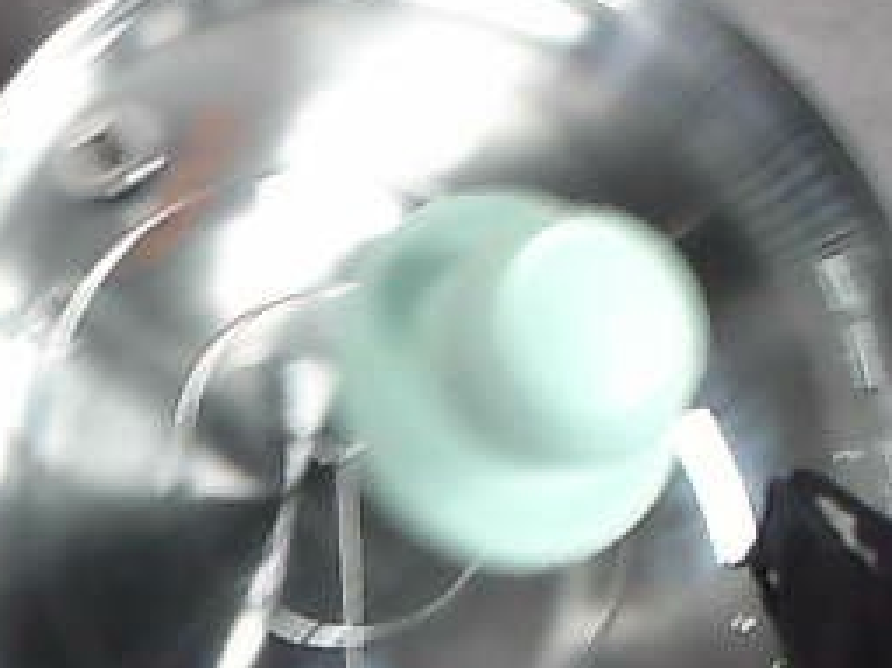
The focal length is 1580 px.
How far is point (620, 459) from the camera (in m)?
0.195
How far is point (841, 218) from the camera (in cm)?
25.1
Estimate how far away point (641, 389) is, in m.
0.188
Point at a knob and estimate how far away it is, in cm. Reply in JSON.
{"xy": [522, 368], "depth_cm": 18.7}
